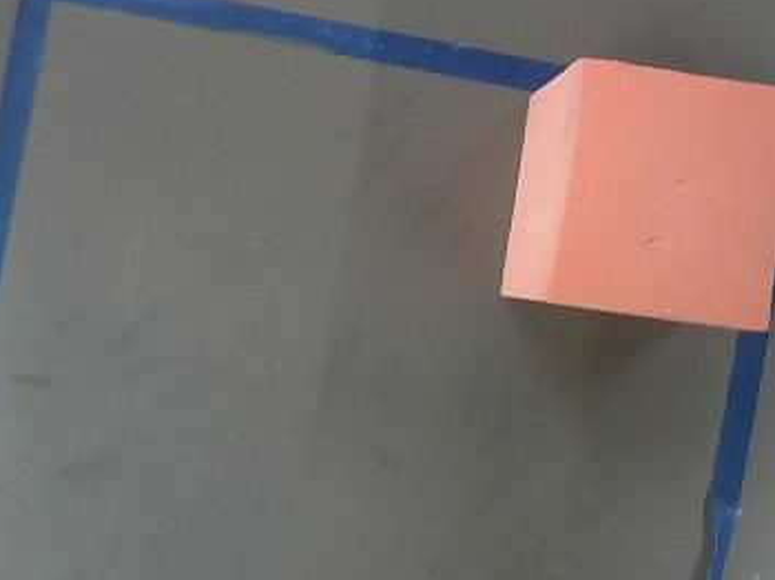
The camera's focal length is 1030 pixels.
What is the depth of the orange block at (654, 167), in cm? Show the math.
True span ≈ 6.1 cm
Edges: (634, 312), (668, 71)
Apparent span = √((668 − 634)² + (312 − 71)²) = 243 px
Distance = focal length × true span ÷ apparent span = 1030 × 6.1 ÷ 243 = 25.9 cm
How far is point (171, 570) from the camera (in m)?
0.312
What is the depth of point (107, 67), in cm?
30.8
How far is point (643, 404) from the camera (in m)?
0.318
